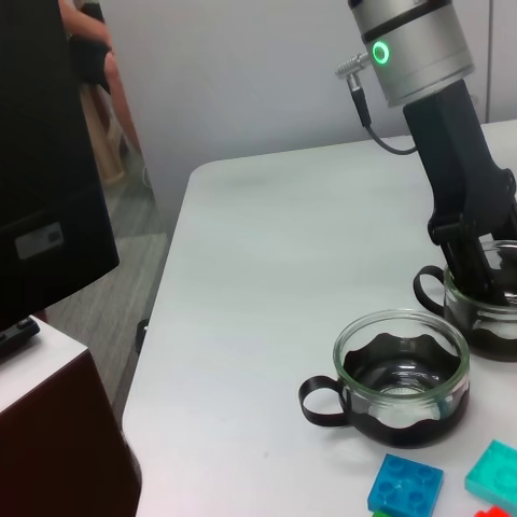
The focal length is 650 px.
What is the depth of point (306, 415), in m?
0.39
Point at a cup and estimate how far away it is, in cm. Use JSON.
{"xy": [402, 361], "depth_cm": 40.5}
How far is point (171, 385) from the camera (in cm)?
44.8
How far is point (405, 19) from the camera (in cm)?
36.8
